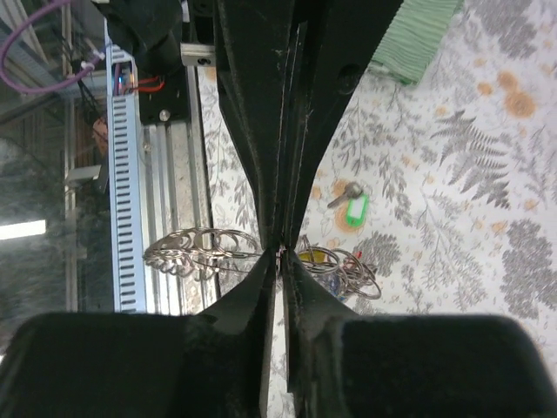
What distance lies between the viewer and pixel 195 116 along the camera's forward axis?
1.598 ft

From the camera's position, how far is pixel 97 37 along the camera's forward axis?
0.52 meters

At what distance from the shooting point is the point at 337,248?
448mm

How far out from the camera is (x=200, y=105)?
499 millimetres

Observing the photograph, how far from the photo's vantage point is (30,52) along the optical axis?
20.15 inches

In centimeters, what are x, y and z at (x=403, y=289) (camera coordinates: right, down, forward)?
(15.7, 9.9, 43.7)

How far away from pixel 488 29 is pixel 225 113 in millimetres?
561

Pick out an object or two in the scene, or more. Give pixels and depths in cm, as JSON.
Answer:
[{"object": "green key", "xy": [352, 210], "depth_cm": 45.9}]

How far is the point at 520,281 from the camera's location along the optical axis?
1.450 feet

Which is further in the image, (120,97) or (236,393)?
(120,97)

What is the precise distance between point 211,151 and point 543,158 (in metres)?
0.47

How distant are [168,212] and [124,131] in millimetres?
139

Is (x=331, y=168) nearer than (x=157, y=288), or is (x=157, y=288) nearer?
(x=157, y=288)

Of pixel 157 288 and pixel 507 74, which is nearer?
pixel 157 288

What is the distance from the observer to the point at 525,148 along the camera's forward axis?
0.48 m

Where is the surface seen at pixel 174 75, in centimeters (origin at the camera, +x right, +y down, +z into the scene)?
(-15.4, -19.8, 48.8)

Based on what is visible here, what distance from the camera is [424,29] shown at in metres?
0.51

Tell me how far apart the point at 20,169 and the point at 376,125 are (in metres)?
0.50
